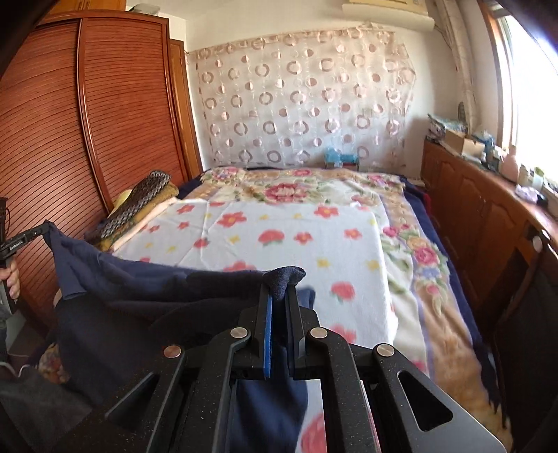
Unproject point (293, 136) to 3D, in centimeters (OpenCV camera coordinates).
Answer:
(14.2, -100.0, 197.6)

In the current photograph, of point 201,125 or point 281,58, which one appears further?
point 201,125

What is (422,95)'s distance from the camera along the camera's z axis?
138.9cm

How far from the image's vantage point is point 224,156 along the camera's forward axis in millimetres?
2226

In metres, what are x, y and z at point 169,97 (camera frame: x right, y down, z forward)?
(-0.785, -1.011, 1.168)

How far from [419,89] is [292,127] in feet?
4.506

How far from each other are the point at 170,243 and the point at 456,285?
89.5 centimetres

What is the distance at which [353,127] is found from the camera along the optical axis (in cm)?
178.5

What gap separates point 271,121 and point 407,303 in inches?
78.44

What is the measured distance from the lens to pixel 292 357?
67 millimetres

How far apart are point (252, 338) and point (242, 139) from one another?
2.310 m

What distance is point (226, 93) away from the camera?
1.844m

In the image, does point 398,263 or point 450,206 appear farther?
point 450,206

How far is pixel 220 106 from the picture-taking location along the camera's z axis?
193.2 centimetres

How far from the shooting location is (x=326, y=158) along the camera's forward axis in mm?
2003

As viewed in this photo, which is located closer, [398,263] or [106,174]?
[398,263]

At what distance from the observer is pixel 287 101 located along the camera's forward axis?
70.66 inches
